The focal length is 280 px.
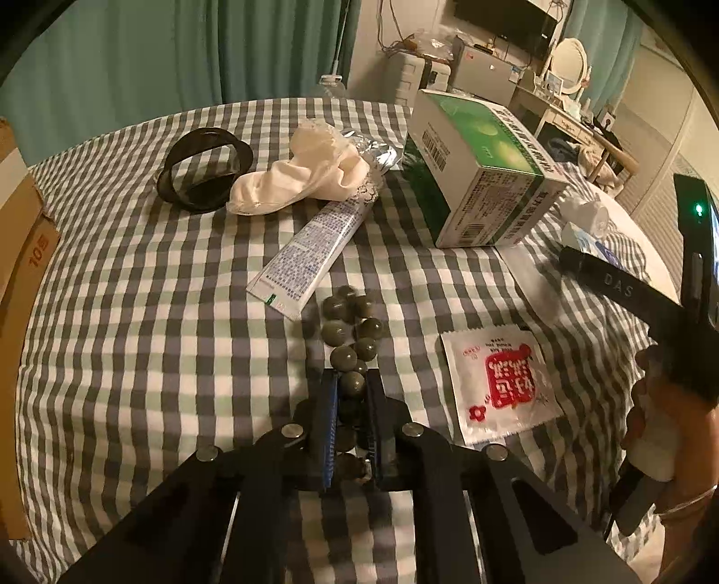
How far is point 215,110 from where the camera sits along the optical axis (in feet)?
0.765

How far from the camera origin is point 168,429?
10.0cm

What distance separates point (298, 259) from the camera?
0.498ft

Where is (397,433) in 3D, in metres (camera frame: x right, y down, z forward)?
(0.015, 0.039, 0.078)

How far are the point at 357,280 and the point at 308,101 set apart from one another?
0.819 feet

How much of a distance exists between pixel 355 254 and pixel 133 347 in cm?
13.9

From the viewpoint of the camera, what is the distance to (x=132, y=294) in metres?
0.129

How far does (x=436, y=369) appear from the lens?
13.4 centimetres

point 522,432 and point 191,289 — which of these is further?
point 191,289

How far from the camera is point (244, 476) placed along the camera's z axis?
0.203 feet

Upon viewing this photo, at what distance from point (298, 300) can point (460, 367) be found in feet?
0.300

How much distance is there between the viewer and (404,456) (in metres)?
0.073

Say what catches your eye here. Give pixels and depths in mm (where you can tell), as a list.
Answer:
- bead bracelet (349, 342)
- toothpaste tube (310, 256): 153 mm

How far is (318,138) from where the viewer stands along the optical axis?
0.472 feet

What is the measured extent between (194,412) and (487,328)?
0.161m

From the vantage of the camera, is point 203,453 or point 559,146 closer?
point 203,453

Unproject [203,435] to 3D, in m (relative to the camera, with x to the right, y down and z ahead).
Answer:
(-0.066, 0.058, 0.103)

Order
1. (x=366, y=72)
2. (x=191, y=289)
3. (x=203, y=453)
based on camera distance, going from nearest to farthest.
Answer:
(x=203, y=453)
(x=191, y=289)
(x=366, y=72)
